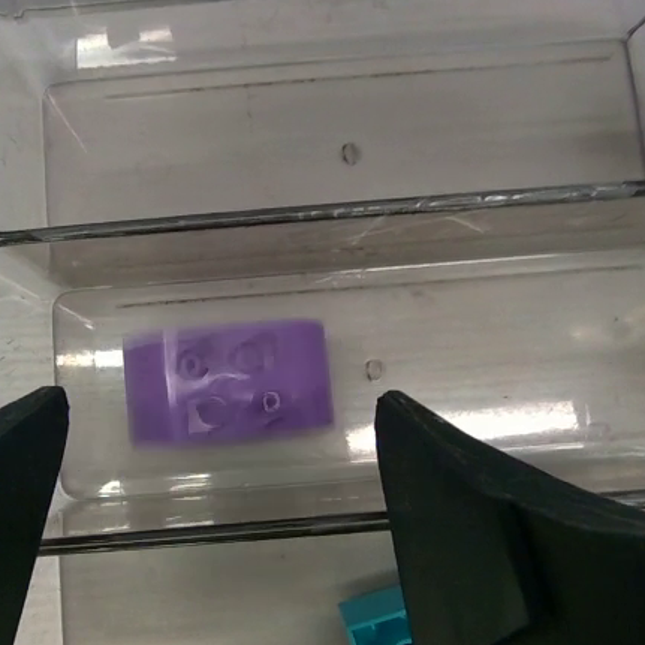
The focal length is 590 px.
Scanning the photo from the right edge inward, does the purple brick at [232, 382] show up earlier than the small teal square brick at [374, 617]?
no
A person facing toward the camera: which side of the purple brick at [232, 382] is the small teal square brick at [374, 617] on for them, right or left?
left
